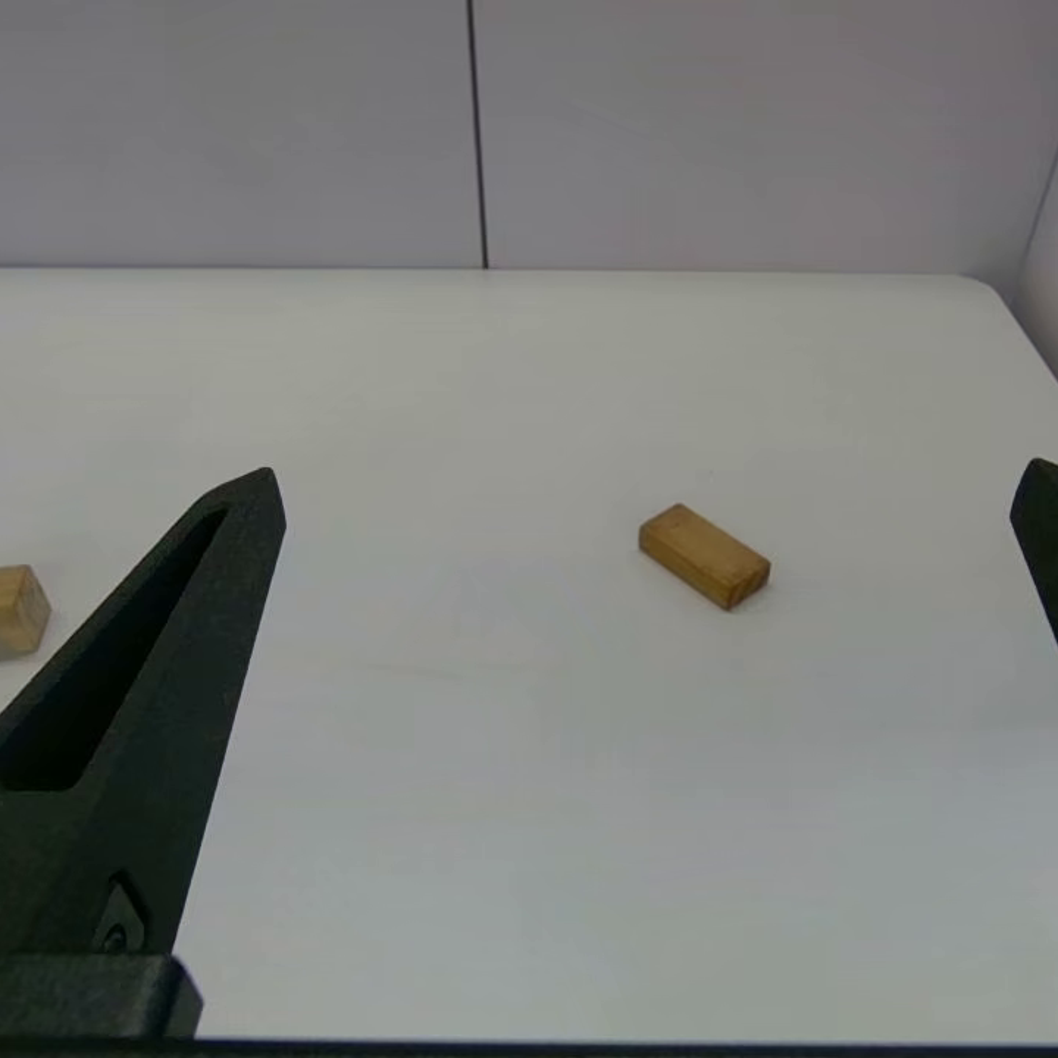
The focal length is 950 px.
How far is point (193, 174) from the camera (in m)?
0.662
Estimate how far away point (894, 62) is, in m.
0.599
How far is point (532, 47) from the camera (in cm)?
59.9
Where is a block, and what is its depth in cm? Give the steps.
Pixel: (689, 545)
Edges: (650, 520), (755, 591)
Apparent span = √((755 - 650)² + (591 - 520)²) = 127 px
Real span ≈ 6.1 cm
Depth = focal length × real span / apparent span = 950 × 6.1 / 127 = 45.6 cm
